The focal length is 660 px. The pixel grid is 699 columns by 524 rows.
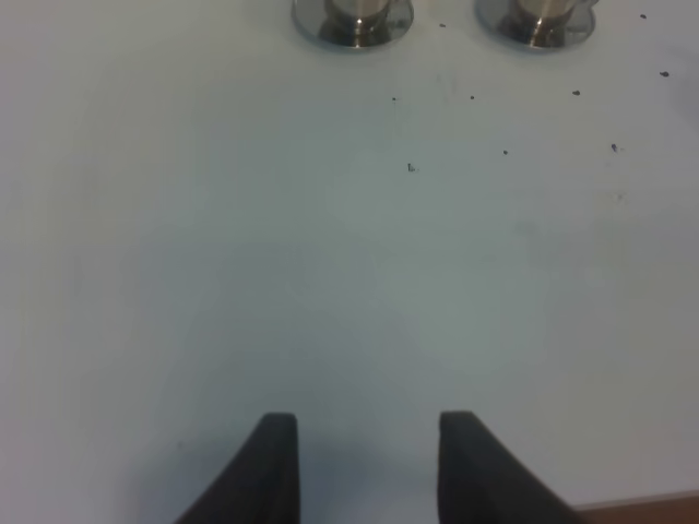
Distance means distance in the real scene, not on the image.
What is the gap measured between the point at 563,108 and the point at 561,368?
20.8cm

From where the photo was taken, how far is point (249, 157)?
1.493 feet

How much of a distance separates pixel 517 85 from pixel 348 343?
0.815 ft

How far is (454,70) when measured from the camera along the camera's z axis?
0.508 m

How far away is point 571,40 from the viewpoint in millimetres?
526

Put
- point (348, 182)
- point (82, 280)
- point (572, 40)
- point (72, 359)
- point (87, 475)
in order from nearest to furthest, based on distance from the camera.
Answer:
point (87, 475)
point (72, 359)
point (82, 280)
point (348, 182)
point (572, 40)

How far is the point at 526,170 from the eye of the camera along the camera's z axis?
18.06 inches

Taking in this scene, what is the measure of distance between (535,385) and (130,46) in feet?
1.246

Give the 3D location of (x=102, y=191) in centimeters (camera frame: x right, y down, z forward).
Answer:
(-16.0, -4.3, 43.5)

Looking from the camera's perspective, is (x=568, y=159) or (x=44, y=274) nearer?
(x=44, y=274)

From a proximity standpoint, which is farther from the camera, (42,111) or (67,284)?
(42,111)

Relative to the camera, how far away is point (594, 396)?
0.374 m

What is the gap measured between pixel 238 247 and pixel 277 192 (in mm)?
49

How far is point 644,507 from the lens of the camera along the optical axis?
34.3 cm

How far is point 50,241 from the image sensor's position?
413 mm

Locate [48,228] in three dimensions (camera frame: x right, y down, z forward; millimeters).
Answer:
(-187, -18, 418)

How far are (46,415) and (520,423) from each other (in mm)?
254

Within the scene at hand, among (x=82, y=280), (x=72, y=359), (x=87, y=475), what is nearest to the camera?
(x=87, y=475)

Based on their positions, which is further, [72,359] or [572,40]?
[572,40]

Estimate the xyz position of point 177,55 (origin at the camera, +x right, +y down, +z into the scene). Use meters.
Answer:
(-0.129, -0.153, 0.505)

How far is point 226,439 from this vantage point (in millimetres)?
352

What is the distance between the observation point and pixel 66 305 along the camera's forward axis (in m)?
0.391

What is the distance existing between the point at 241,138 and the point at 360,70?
0.110 metres
